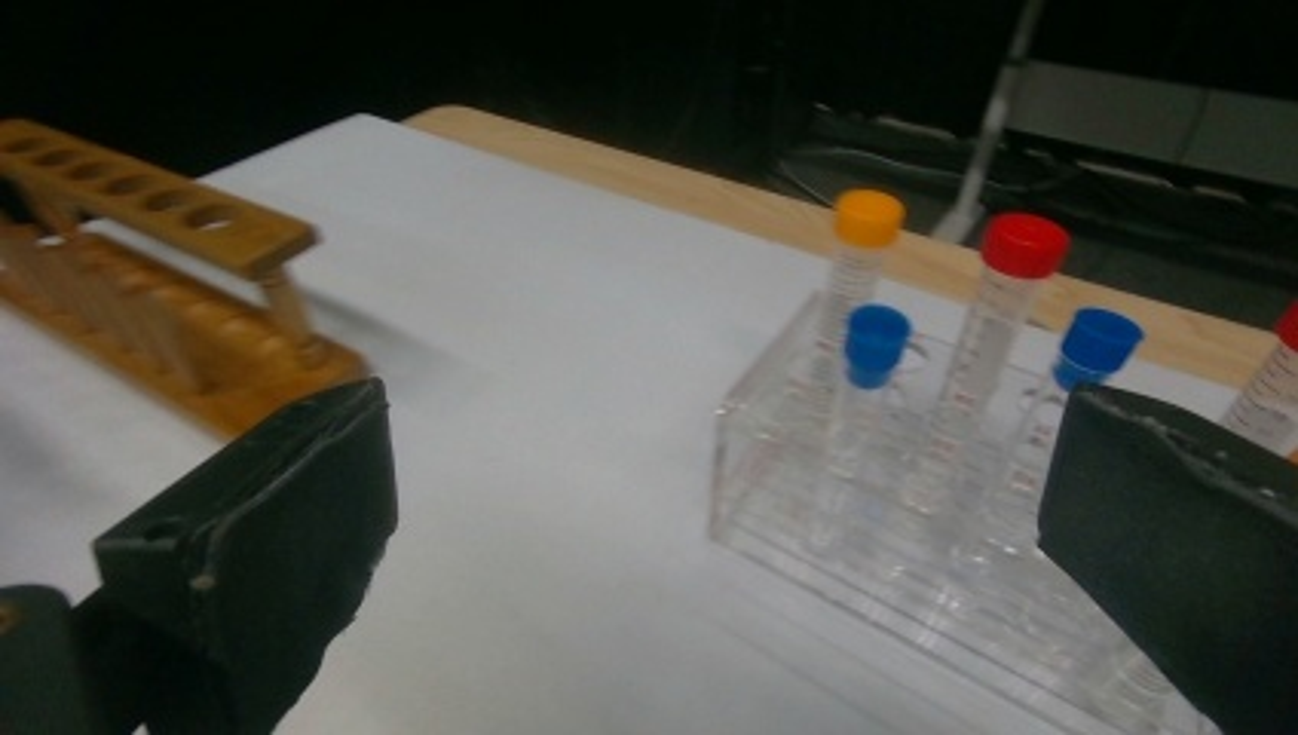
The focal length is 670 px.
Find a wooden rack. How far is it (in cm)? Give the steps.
Pixel: (221, 353)
Edge pixels: (133, 382), (206, 186)
Apparent size = √((206 − 133)² + (382 − 186)²) = 209 px
Physical size ≈ 10.0 cm
Depth = focal length × physical size / apparent size = 670 × 10.0 / 209 = 32.1 cm
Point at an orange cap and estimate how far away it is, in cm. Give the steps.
Pixel: (867, 209)
Edge pixels: (837, 218), (901, 218)
Apparent size = 901 − 837 = 64 px
Physical size ≈ 2.0 cm
Depth = focal length × physical size / apparent size = 670 × 2.0 / 64 = 20.9 cm
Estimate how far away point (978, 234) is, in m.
1.588
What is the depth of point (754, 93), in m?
1.608
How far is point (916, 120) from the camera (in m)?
2.054
